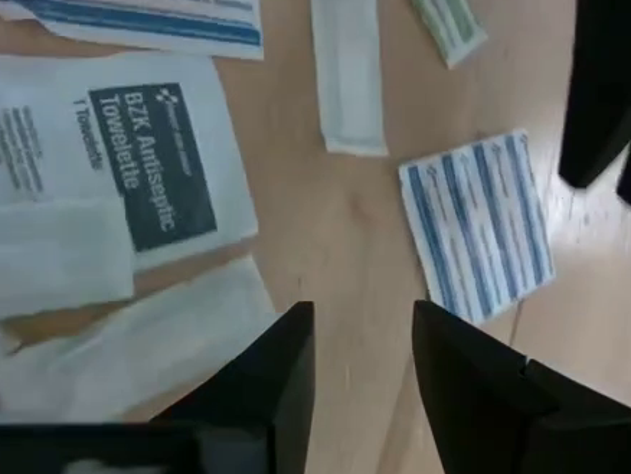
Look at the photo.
Which side of the white paper antiseptic towelette packet at pixel (115, 141) would I tap, right or left as seen in the image, to move it closer to the blue-striped pack?
left
Interpolating halfway from the blue-striped pack toward the white paper antiseptic towelette packet at pixel (115, 141), is the new point to the right or left of where you started?
left
For a time-of-flight sensor at the lens, would the blue-striped pack or the white paper antiseptic towelette packet at pixel (115, 141) return its echo earlier? Answer the white paper antiseptic towelette packet at pixel (115, 141) or the blue-striped pack.
the white paper antiseptic towelette packet
In a depth map coloured red for near and blue for far, would the blue-striped pack be redder than the white paper antiseptic towelette packet at pixel (115, 141)?
no
